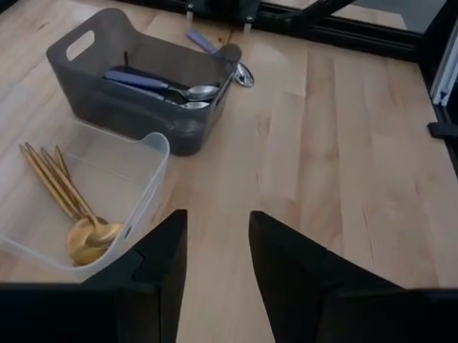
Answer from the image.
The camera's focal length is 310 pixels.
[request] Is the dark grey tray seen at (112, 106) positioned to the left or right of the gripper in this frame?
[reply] Left
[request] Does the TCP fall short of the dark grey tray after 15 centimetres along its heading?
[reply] Yes
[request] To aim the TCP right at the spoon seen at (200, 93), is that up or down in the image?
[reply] Up
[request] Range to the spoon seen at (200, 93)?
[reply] 41.0 centimetres
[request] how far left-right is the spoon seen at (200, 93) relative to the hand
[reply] Left: 0.4 centimetres
